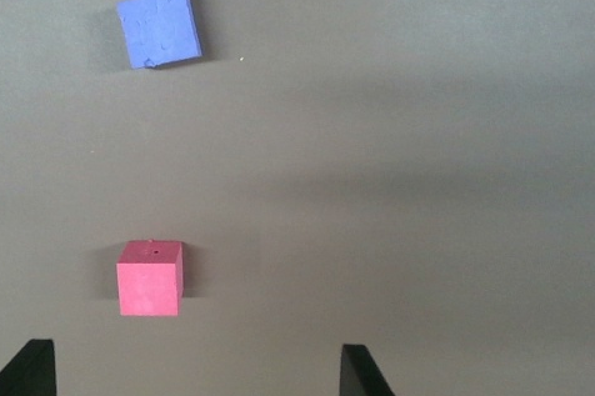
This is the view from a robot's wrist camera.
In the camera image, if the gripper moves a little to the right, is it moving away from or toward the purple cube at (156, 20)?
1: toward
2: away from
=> 2: away from
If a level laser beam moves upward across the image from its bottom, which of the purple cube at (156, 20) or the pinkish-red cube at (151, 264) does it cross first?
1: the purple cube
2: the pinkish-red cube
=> 2: the pinkish-red cube
